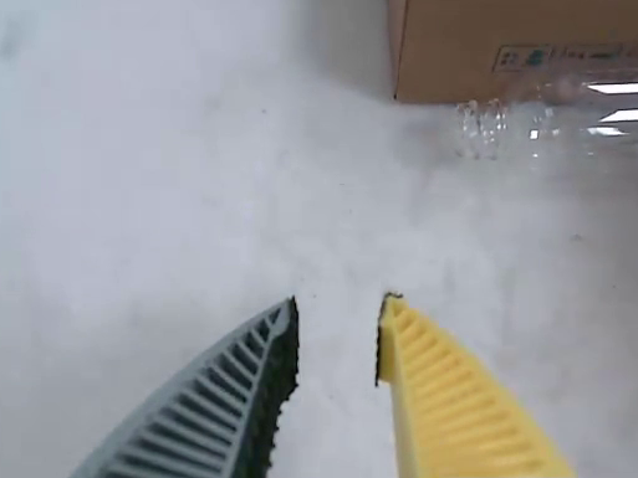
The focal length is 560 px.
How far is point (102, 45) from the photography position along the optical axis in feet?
0.801

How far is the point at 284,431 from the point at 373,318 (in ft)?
0.143

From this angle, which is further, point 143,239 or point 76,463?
point 143,239

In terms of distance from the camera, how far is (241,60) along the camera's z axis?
0.237 meters

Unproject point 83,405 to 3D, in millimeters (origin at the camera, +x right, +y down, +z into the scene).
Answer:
(-70, 49, 171)

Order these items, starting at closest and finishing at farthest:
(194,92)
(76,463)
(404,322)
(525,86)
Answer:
(404,322), (76,463), (525,86), (194,92)

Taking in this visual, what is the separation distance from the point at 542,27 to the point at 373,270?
0.304 feet

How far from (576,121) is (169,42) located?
0.170 m

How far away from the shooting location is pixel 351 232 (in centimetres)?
19.4

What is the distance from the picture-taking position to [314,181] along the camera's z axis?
8.09 inches

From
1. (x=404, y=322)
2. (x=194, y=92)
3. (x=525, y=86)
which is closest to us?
(x=404, y=322)

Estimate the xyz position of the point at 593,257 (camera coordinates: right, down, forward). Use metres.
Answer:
(0.093, 0.006, 0.186)

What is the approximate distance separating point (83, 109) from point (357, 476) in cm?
17.2

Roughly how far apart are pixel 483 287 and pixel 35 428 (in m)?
0.143

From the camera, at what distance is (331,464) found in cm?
16.0

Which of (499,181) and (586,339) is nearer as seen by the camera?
(586,339)

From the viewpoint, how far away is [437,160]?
20.7 centimetres

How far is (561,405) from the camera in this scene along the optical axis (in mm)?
164

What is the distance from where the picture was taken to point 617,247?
7.39 inches

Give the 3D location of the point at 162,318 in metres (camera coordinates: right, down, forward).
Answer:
(-0.050, 0.025, 0.183)

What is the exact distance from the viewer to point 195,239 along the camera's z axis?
0.196 m

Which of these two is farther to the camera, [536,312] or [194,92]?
[194,92]

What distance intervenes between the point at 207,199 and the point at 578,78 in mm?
137
